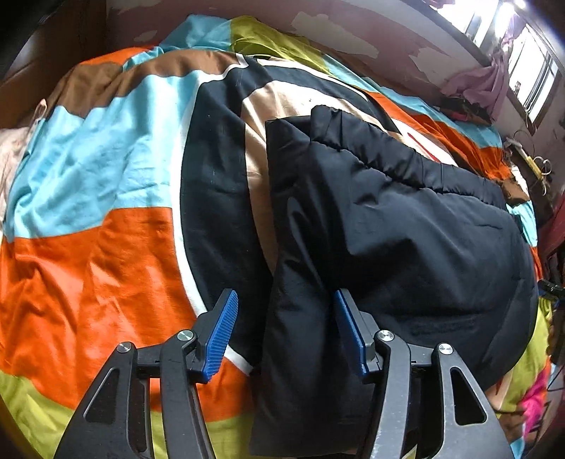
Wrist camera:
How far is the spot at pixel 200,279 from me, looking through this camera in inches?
7.1
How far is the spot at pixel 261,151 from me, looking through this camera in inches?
8.4
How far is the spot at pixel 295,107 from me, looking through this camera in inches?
9.0
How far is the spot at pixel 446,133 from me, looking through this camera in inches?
20.6
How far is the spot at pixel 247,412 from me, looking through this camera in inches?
5.6
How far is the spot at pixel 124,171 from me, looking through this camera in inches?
6.5
